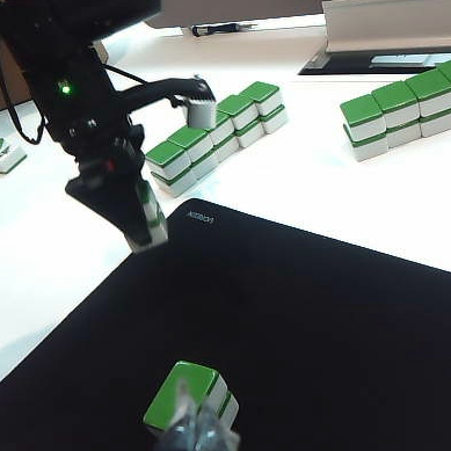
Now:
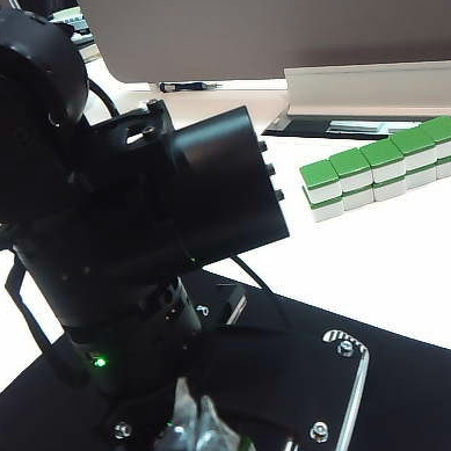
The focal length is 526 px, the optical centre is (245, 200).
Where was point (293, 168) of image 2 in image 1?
[334, 105]
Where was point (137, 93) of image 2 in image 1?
[169, 38]
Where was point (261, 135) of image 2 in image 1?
[298, 74]
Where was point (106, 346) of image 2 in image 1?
moved
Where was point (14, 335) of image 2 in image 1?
[61, 279]
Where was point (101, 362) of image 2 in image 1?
moved
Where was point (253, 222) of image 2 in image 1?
moved
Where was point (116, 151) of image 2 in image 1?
moved
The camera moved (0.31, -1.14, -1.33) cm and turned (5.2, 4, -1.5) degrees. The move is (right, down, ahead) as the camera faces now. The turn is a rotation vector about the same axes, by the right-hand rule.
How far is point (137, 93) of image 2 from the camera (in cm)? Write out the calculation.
In image 1: (169, 38)
Lens distortion: small
With the camera's turn undone = (169, 38) rotated by (-5.2, -4, 1.5) degrees = (137, 85)
Shift in y = 85 - 93 = -8 px, too small to triangulate
Estimated depth ~ 101.2 cm
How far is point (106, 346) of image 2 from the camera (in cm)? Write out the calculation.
In image 1: it moved, so can't triangulate
Estimated depth ~ 22.7 cm
